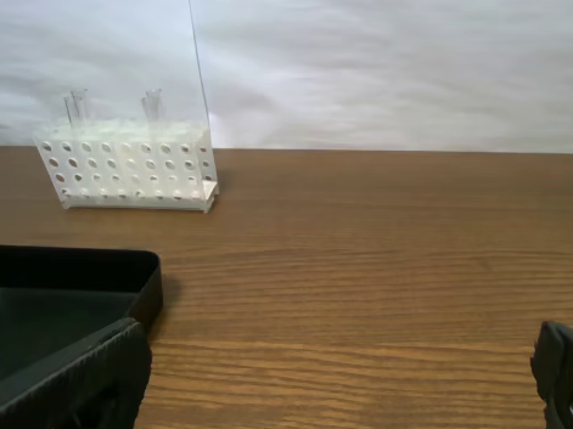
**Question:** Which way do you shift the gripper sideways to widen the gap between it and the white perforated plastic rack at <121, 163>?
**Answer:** right

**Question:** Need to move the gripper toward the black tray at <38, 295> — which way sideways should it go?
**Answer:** left

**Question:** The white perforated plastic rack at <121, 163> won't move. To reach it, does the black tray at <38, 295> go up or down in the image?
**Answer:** up

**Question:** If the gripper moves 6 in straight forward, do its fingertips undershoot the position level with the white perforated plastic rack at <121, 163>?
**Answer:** Yep

